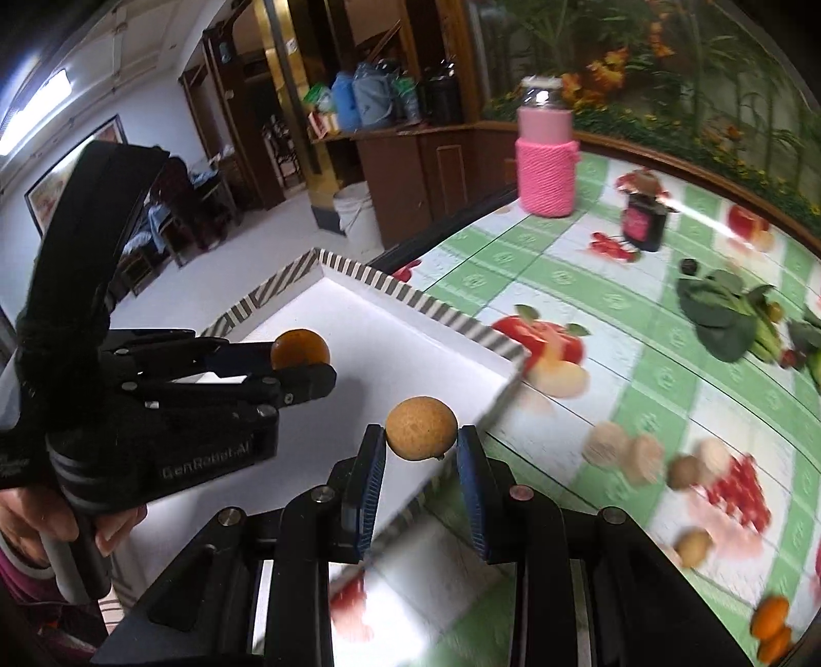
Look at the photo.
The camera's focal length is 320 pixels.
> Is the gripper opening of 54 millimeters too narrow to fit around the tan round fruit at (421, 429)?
No
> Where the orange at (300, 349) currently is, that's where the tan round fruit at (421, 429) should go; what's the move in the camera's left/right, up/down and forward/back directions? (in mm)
65 millimeters left, 30 millimeters up, 49 millimeters forward
